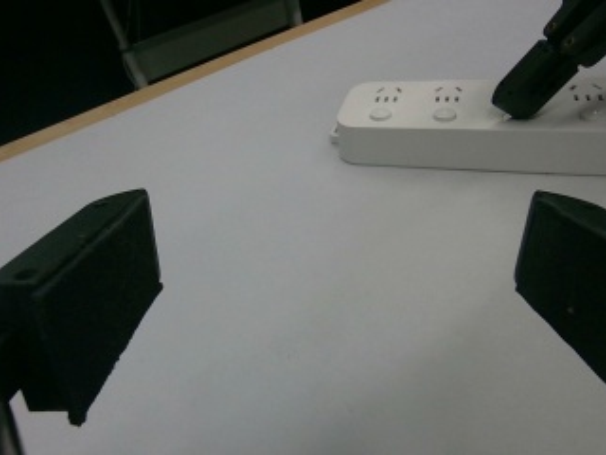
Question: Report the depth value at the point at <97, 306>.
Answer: 0.074m

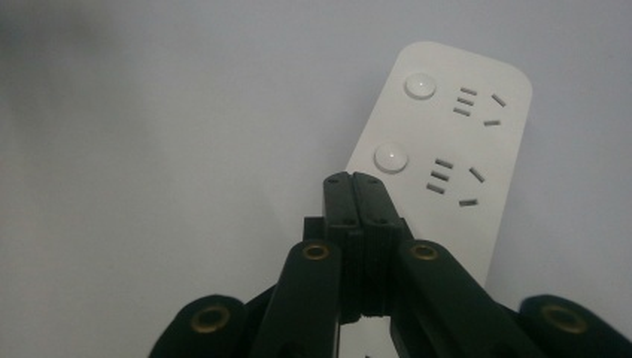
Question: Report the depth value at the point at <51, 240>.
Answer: 0.168m

